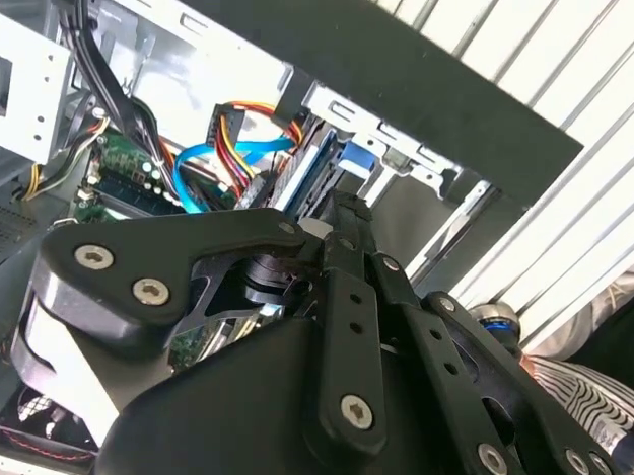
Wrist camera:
<question>Which one is closer to the lens, the spot at column 521, row 374 or the spot at column 334, row 54, in this image?
(A) the spot at column 334, row 54 (B) the spot at column 521, row 374</question>
<answer>B</answer>
<question>I need to know if the spot at column 517, row 406 is closer than 190 mm to the camera.
(A) No (B) Yes</question>
<answer>B</answer>
<question>I want the one farther from the camera, the spot at column 376, row 97 or the spot at column 550, row 286.
(A) the spot at column 550, row 286 (B) the spot at column 376, row 97</question>
<answer>A</answer>
